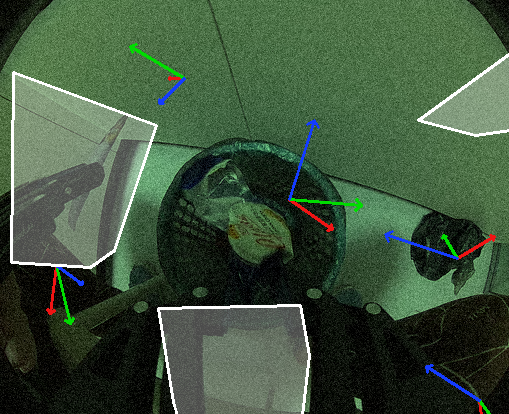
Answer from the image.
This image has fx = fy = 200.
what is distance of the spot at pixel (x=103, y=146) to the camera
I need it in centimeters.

11.3cm.

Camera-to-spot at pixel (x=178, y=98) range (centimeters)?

21.7cm.

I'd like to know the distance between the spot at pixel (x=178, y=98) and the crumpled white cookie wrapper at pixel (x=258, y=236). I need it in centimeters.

22.4cm.

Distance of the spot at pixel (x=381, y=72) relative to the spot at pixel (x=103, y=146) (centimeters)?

22.4cm.

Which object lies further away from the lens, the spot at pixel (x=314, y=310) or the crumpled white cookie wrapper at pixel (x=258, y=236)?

The crumpled white cookie wrapper at pixel (x=258, y=236).

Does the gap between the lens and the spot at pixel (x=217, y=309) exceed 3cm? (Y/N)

Y.

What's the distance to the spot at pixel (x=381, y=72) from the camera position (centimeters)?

10.1cm.

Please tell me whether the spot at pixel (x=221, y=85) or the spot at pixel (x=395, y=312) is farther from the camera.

The spot at pixel (x=395, y=312).

